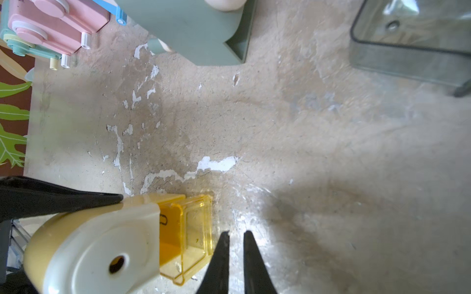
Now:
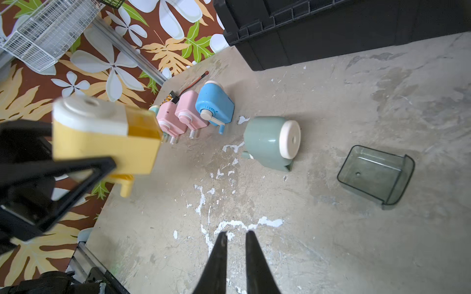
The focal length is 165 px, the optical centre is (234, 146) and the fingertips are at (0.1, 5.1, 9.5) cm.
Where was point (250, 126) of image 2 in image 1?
out of view
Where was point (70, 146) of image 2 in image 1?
out of view
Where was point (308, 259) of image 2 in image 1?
[282, 220]
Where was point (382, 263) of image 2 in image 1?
[437, 215]
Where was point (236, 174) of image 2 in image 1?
[158, 92]
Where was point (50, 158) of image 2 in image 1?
out of view
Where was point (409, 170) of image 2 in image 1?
out of view
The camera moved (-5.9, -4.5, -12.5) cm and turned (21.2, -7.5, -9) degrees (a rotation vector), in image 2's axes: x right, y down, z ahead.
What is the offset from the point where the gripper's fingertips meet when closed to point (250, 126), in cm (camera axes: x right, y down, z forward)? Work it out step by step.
Same point in image 1: out of view, so can't triangulate
Depth by eye ≈ 23.9 cm
Right of the camera ≈ 2.3 cm
Down from the camera ≈ -2.7 cm
From the fingertips = (right, down, depth) − fingertips = (2.3, -2.7, 23.9) − (0.1, 5.1, 9.5) = (2.2, -7.8, 14.4) cm
Between the fingers? no
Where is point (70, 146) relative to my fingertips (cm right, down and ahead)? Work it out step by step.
Same point in image 1: out of view, so can't triangulate
Depth by eye ≈ 14.9 cm
Right of the camera = (x − centre x) × depth ÷ focal length = (70 − 234) × 14.9 ÷ 165 = -14.8 cm
Down from the camera = (y − centre y) × depth ÷ focal length = (146 − 146) × 14.9 ÷ 165 = 0.0 cm
From the fingertips = (right, down, depth) − fingertips = (-14.8, 0.0, 14.9) − (0.1, 5.1, 9.5) = (-14.9, -5.1, 5.4) cm
Between the fingers? no
